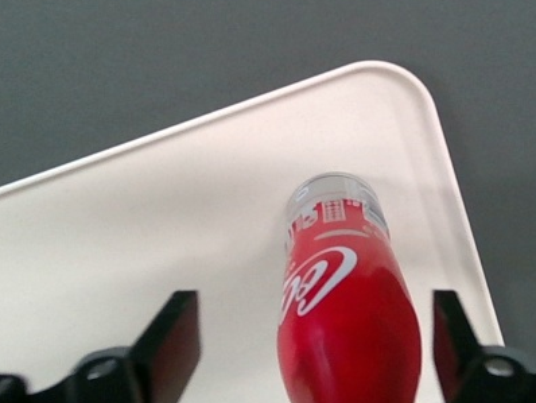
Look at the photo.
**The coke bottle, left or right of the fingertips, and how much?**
1.1 centimetres to the right.

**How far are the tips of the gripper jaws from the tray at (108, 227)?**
16.6 centimetres.

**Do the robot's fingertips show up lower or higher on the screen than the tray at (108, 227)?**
Lower.

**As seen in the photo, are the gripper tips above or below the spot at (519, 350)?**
Above.

